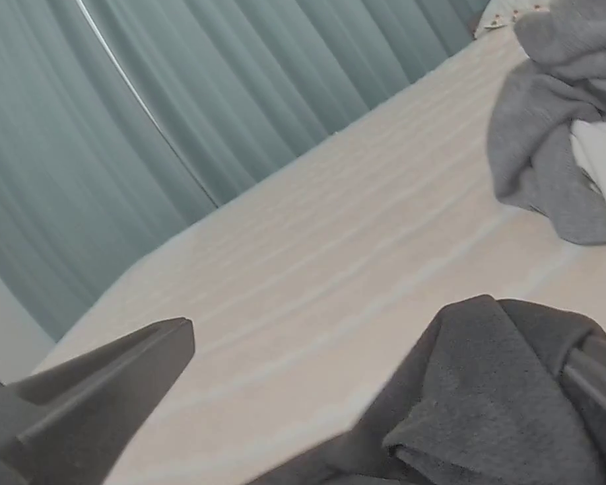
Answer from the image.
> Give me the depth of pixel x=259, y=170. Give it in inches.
56.3 in
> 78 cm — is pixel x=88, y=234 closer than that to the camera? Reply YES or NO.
NO
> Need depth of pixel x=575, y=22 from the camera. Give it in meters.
0.158 m
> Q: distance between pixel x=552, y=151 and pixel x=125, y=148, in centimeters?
160.2 cm
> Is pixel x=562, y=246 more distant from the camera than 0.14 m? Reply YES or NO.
YES
